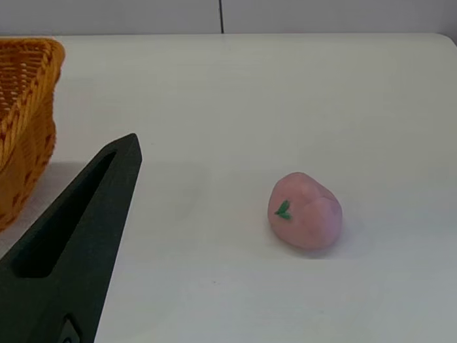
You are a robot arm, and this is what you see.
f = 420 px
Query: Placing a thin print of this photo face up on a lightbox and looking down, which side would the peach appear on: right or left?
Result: right
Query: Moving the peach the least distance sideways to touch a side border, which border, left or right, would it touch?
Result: right
